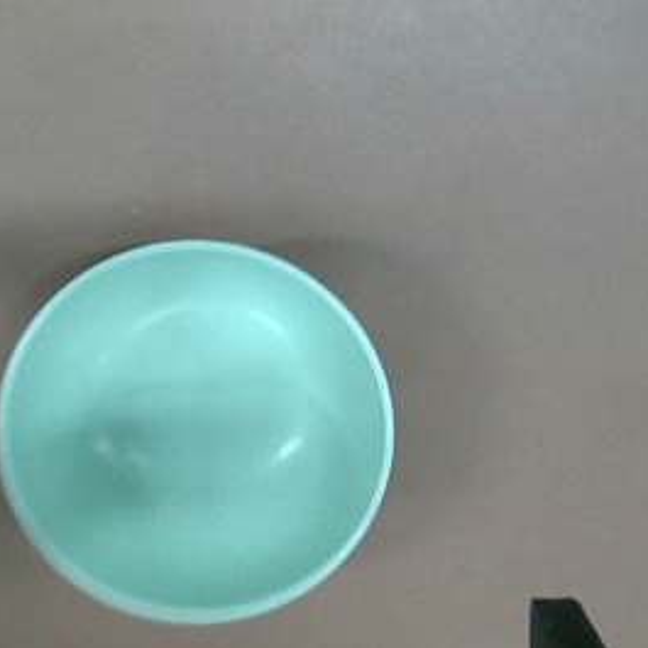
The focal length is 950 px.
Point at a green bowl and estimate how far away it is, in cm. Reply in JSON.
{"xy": [196, 429], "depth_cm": 35.7}
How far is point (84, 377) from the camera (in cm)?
35.0
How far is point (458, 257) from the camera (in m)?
0.361
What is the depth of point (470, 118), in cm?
35.2
